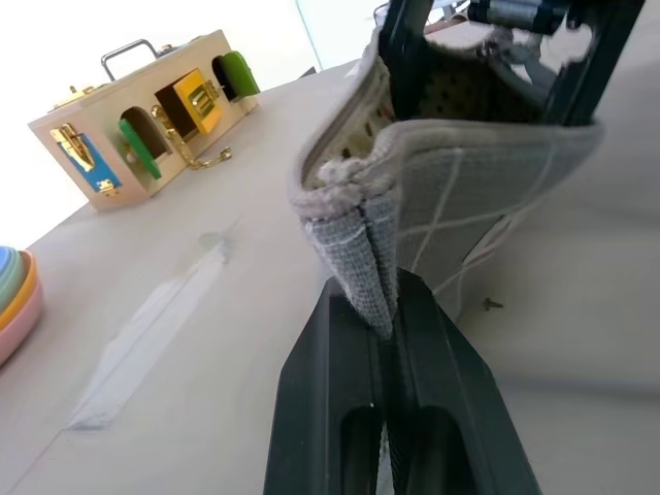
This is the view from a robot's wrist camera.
* **the soft grey plaid pouch located at <453, 196> z-depth:** 90 mm
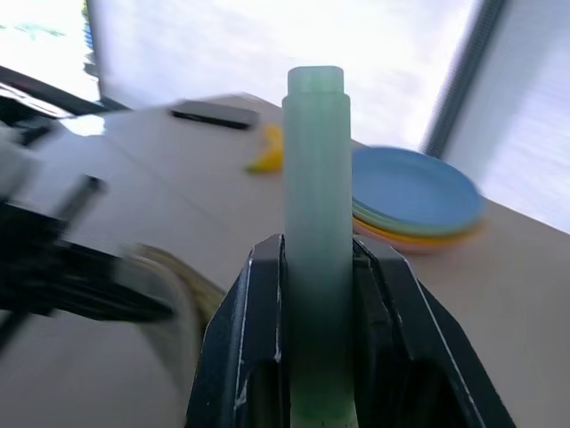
* **the pale mint highlighter located at <317, 178> z-depth:** 77 mm
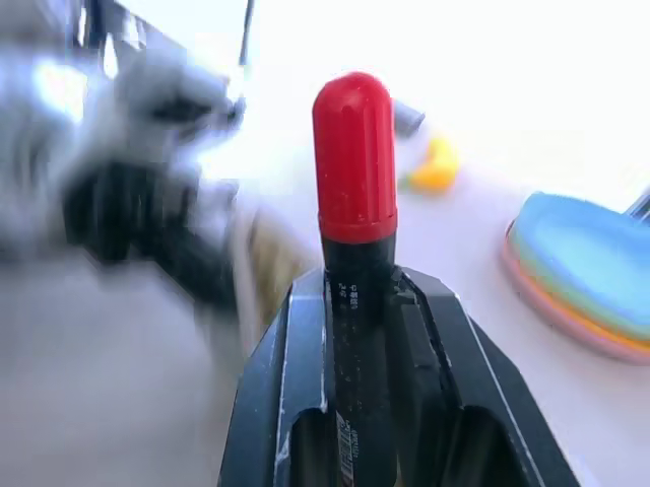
* **the surface at <367, 166> z-depth:** 81 mm
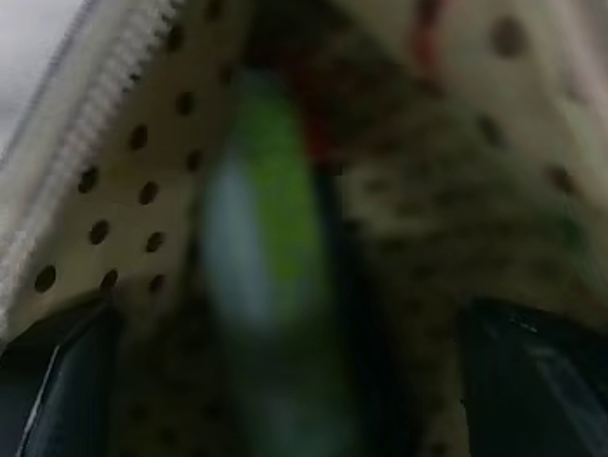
* **the green-ended highlighter located at <284, 364> z-depth:** 112 mm
